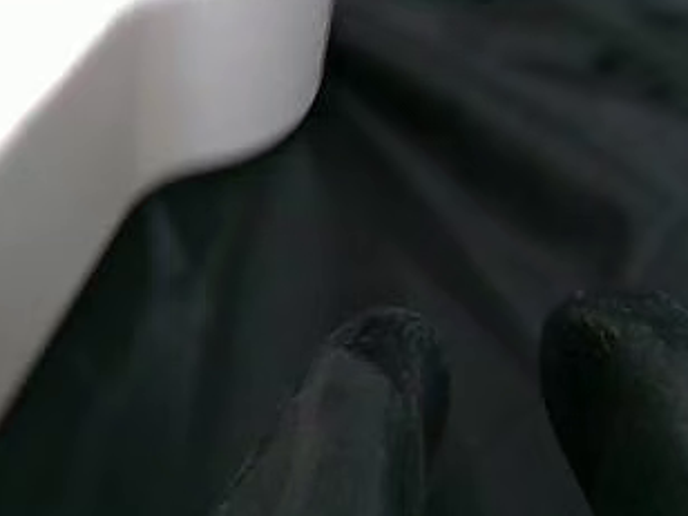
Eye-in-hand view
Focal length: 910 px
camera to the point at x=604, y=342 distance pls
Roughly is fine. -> 8 centimetres from the camera.
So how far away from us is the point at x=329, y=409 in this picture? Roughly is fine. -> Around 7 centimetres.
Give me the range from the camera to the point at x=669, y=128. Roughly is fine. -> Approximately 19 centimetres.
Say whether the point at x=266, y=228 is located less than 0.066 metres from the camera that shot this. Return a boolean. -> false
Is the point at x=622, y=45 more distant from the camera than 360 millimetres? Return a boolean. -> false
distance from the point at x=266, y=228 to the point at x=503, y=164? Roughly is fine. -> Close to 5 centimetres.
